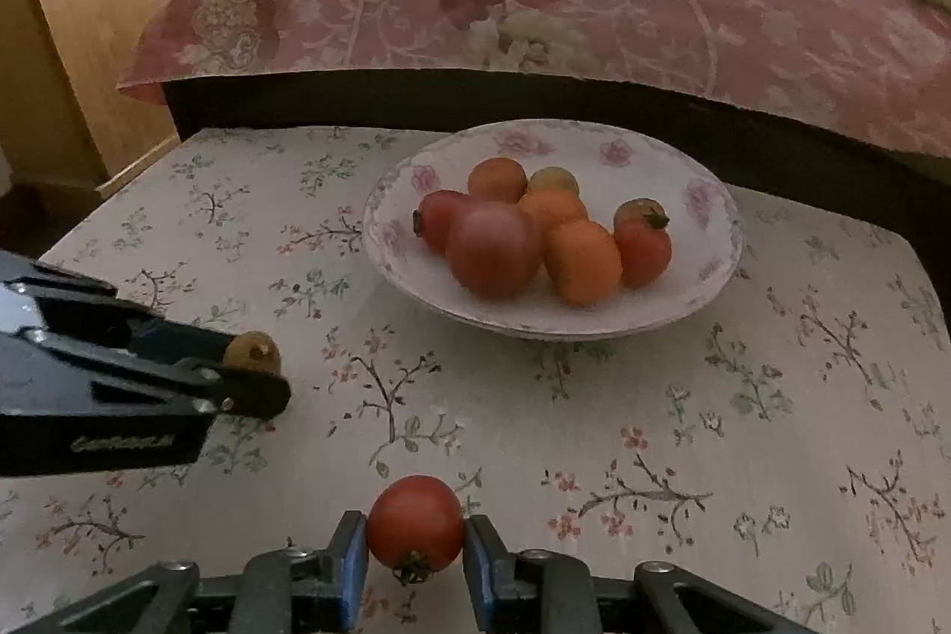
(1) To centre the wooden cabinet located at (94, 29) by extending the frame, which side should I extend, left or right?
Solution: left
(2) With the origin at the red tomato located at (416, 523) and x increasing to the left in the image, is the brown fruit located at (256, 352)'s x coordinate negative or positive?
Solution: positive
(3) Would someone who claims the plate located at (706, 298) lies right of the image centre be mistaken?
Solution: no
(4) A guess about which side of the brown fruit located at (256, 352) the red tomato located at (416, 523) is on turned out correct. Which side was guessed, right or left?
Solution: right
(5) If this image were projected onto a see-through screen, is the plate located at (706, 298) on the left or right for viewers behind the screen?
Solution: left
